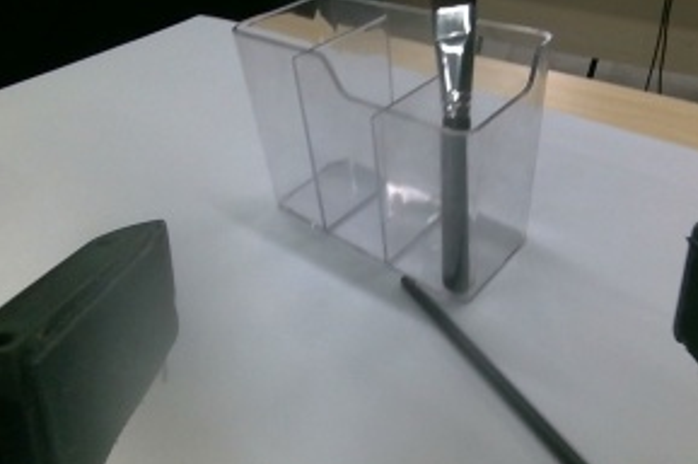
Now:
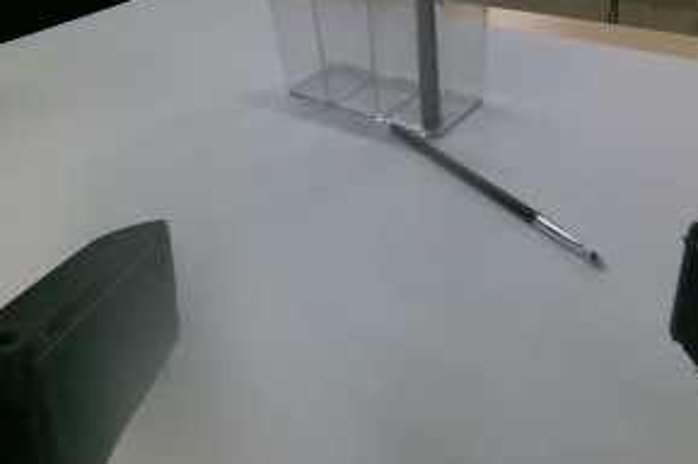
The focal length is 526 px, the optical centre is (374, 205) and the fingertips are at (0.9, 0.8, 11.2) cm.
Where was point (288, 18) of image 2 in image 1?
[273, 124]
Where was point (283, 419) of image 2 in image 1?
out of view
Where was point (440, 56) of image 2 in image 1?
[472, 204]
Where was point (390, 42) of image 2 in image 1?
[401, 156]
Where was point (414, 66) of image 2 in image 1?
[435, 190]
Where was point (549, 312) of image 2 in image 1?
out of view
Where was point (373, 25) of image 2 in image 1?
[378, 139]
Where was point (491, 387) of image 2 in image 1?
out of view
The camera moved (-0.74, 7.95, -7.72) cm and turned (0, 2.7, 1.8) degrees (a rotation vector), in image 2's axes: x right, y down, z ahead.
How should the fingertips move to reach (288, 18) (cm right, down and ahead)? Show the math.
Same point in image 1: (273, 124)
Lens distortion: small
With the camera's turn undone = (273, 124) rotated by (0, -2.7, -1.8) degrees = (245, 127)
Parallax in y = 127 − 18 = 109 px
Pixels from centre = 127 − 205 = -78 px
Depth = (focal length × move down − pixels from centre × move ahead) / parallax = (526 × 7.95 − (-78) × (-7.72)) / 109 = (4181.7 − 602.16) / 109 = 3579.54 / 109 = 32.8 cm
Right of the camera = (x − centre x) × depth / focal length = (288 − 374) × 32.8 / 526 = -5.4 cm
Down from the camera = (y − centre y) × depth / focal length = (18 − 205) × 32.8 / 526 = -11.7 cm
Offset = (right, down, depth) − fingertips = (-5.4, -11.7, 32.8) − (0.9, 0.8, 11.2) = (-6.3, -12.5, 21.6) cm
Between the fingers? no
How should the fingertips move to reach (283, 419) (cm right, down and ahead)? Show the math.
Same point in image 1: out of view, so can't triangulate
Depth by eye ≈ 17.4 cm
Right of the camera = (x − centre x) × depth / focal length = (283 − 374) × 17.4 / 526 = -3.0 cm
Down from the camera = (y − centre y) × depth / focal length = (419 − 205) × 17.4 / 526 = 7.1 cm
Offset = (right, down, depth) − fingertips = (-3.0, 7.1, 17.4) − (0.9, 0.8, 11.2) = (-3.9, 6.3, 6.2) cm
Between the fingers? no
